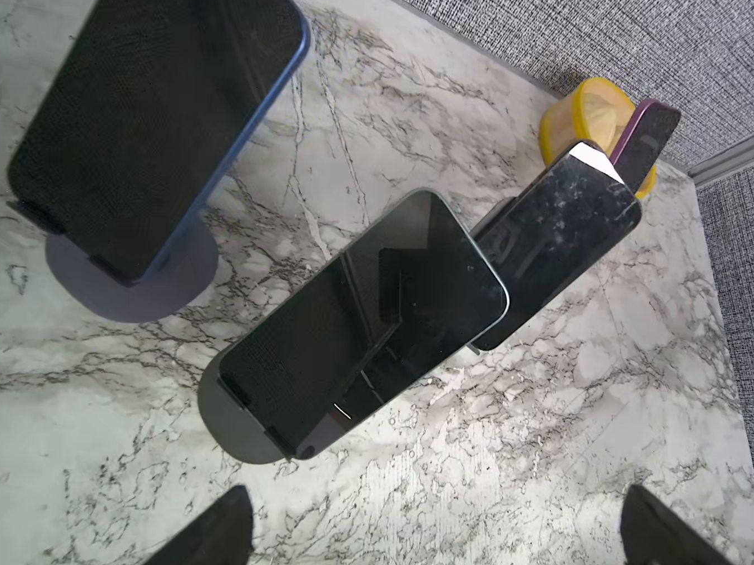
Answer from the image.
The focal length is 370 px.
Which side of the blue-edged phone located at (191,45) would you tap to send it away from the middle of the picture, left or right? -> right
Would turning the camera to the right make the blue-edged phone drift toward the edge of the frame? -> yes
